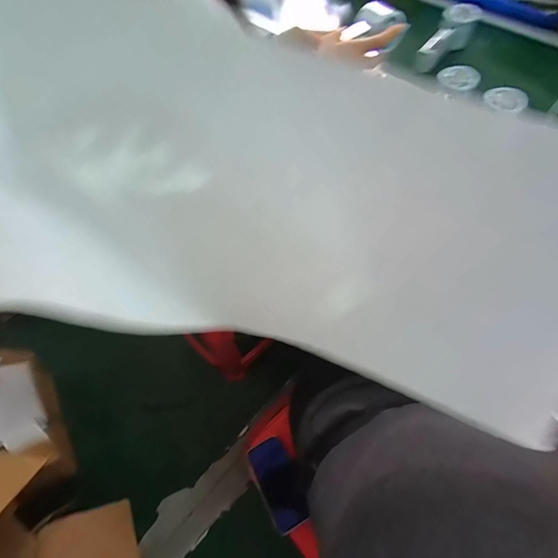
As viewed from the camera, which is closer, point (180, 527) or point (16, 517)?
point (16, 517)

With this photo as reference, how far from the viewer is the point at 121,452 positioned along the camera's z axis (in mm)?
887

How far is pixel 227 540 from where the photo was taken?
34.29 inches

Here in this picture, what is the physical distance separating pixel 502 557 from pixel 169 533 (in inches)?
38.23

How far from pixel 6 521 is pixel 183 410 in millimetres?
441

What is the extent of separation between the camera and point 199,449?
3.190ft

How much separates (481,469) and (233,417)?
0.911 meters

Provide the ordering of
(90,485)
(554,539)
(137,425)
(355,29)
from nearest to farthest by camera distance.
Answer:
1. (554,539)
2. (355,29)
3. (90,485)
4. (137,425)

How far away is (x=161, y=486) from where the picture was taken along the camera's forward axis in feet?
2.966

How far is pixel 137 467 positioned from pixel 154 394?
19.7 centimetres

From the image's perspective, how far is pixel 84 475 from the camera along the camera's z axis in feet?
2.671

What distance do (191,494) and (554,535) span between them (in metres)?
0.983

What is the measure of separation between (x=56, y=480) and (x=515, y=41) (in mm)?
1532

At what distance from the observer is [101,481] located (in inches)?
32.72

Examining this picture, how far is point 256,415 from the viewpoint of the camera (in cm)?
102.6

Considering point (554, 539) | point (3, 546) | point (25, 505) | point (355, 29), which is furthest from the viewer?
point (25, 505)

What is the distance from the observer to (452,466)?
8.70 inches

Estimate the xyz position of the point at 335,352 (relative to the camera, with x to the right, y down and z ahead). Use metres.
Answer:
(0.045, 0.059, 0.250)

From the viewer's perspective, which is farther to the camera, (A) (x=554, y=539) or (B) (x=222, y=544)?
(B) (x=222, y=544)

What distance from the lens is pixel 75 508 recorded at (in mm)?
773

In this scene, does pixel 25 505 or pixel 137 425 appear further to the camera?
pixel 137 425

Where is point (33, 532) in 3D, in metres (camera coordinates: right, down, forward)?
(-0.526, 0.544, 0.672)

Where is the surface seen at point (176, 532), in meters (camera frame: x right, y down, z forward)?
(-0.282, 0.697, 0.861)
